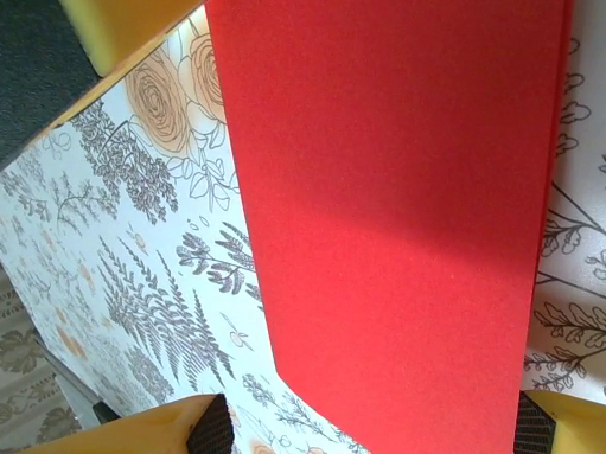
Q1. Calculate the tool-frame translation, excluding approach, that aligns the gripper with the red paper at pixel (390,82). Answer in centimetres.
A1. 0.4 right; 6.0 up

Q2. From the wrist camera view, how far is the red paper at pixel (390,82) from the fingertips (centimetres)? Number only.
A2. 6.8

